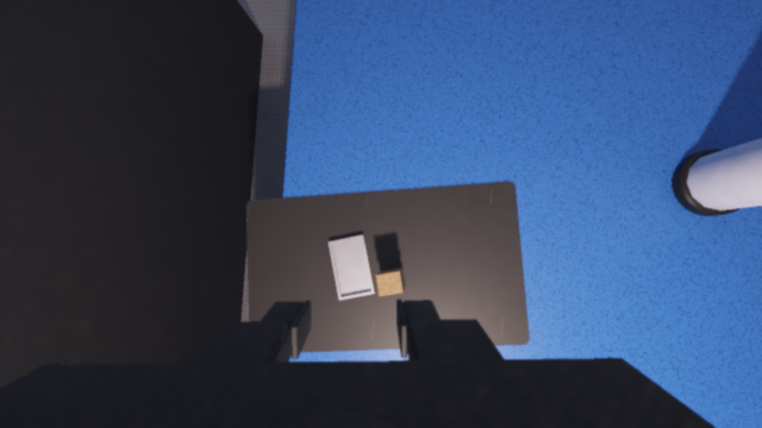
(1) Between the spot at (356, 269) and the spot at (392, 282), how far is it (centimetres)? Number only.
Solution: 9.7
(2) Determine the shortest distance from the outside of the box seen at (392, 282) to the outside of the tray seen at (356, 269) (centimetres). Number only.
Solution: 1.4
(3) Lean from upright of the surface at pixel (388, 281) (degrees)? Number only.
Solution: 90
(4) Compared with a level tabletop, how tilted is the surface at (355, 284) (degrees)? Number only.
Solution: 0
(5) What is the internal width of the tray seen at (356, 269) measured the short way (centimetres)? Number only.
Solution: 4.6
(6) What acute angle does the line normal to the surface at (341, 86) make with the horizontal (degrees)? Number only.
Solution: 90
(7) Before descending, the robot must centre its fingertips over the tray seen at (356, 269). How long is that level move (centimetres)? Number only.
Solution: 7.1
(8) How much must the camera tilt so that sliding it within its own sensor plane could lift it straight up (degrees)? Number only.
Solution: 82
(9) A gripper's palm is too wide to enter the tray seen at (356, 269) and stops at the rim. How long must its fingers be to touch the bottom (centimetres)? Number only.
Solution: 0.8
